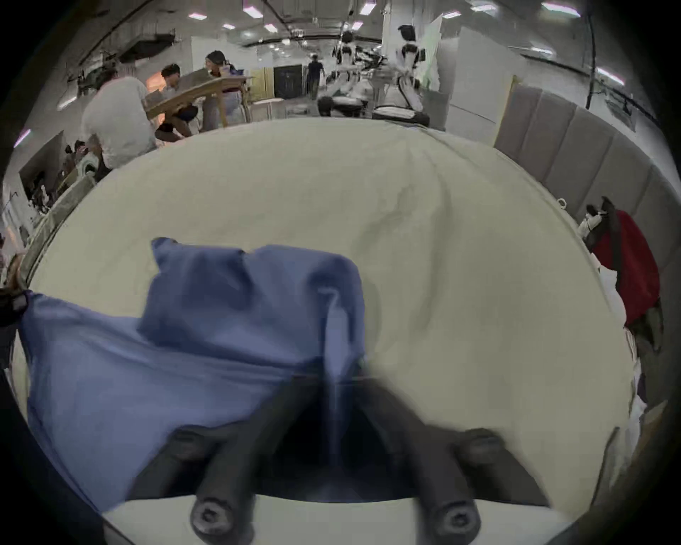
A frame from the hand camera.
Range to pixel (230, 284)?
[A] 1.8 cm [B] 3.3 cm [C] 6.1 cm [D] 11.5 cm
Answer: D
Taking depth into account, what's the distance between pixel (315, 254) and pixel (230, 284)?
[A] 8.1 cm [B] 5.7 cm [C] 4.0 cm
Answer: B
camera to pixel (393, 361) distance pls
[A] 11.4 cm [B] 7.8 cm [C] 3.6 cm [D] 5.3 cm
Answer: A
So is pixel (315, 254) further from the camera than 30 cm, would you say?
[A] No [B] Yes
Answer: A
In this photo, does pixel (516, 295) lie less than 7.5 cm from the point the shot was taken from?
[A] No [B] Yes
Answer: A
